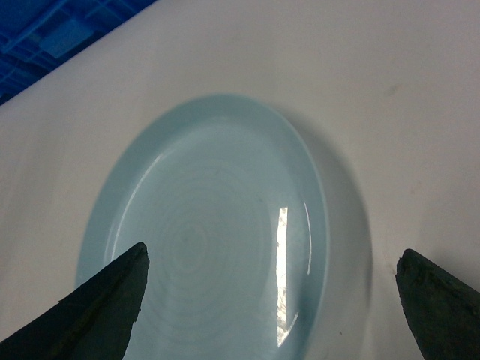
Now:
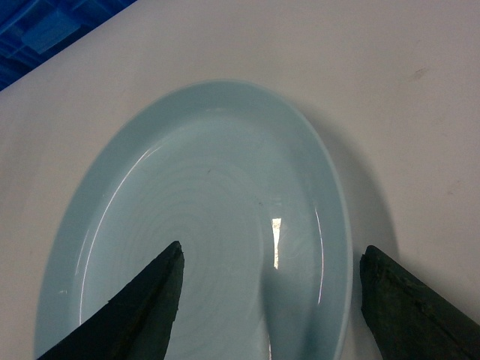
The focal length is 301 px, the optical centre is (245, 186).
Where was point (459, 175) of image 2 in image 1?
[420, 177]
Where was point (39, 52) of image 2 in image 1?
[55, 56]
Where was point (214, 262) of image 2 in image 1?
[223, 250]
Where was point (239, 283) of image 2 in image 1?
[244, 267]
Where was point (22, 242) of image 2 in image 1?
[52, 234]
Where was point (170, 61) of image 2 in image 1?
[180, 69]
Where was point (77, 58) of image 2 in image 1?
[92, 63]
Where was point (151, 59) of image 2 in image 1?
[162, 67]
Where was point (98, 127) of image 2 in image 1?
[116, 130]
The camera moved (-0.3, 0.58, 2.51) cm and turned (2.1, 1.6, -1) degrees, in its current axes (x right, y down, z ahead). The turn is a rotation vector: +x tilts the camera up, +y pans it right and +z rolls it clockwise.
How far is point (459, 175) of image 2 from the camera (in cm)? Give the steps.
Match in image 1: (420, 177)
Lens distortion: small
Without the rotation = (420, 177) rotated by (-2.1, -1.6, 1) degrees = (409, 191)
Parallax in x = 409 - 459 = -50 px
Pixels from centre = 409 - 245 = 164 px
Depth = (focal length · move right - pixels from centre · move ahead) / parallax = (301 · (-0.3) - 164 · 2.51) / (-50) = (-90.3 - 411.64) / (-50) = -501.94 / (-50) = 10.0 cm
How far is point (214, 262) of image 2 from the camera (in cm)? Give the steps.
Match in image 1: (223, 250)
Lens distortion: small
Without the rotation = (223, 250) rotated by (-2.1, -1.6, 1) degrees = (213, 261)
Parallax in x = 213 - 214 = -1 px, too small to triangulate
Depth by eye ≈ 14.0 cm
